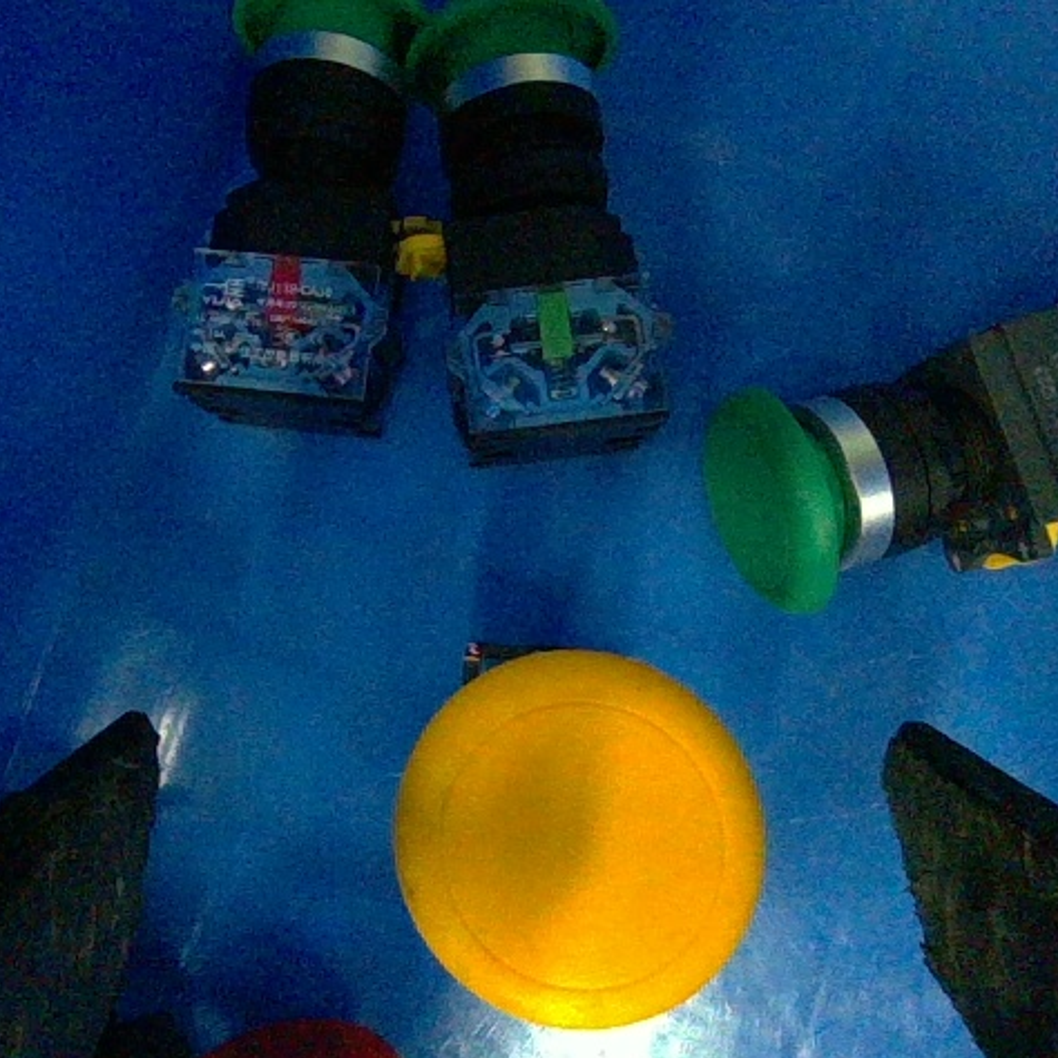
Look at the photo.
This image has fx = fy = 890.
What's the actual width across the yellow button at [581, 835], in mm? 37
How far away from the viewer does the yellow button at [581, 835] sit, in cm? 8.8
